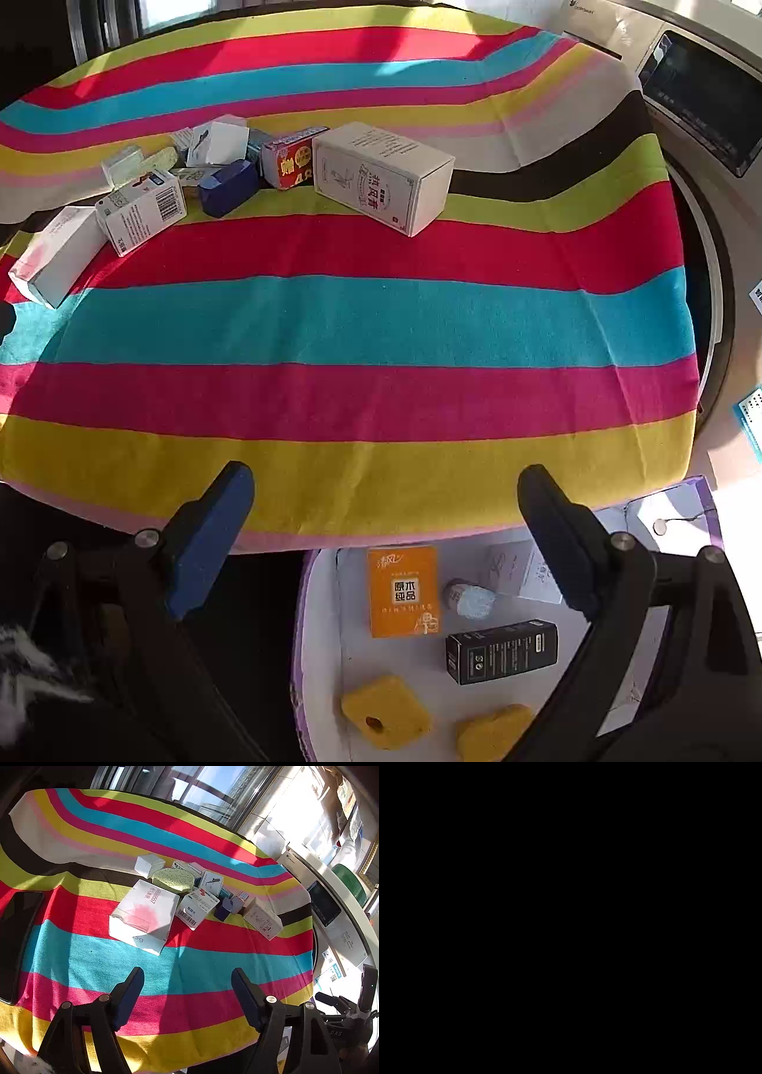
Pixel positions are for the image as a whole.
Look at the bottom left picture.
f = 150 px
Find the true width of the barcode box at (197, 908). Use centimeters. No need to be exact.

About 4 centimeters

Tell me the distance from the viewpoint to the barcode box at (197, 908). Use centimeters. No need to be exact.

About 20 centimeters

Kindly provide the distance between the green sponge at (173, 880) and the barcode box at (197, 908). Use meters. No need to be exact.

About 0.09 meters

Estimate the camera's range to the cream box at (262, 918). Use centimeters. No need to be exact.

About 31 centimeters

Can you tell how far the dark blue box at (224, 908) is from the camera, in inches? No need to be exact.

About 10 inches

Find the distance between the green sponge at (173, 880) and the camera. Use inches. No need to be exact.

About 10 inches

